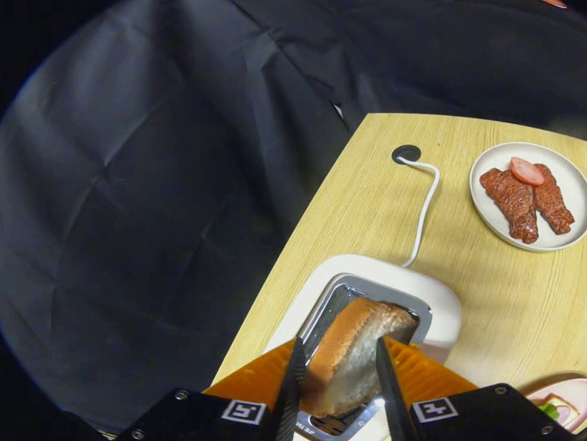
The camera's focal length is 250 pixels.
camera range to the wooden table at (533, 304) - 18 centimetres.
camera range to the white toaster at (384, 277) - 17 centimetres.
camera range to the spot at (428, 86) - 53 centimetres.
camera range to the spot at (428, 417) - 4 centimetres.
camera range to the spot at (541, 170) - 24 centimetres.
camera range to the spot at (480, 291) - 24 centimetres.
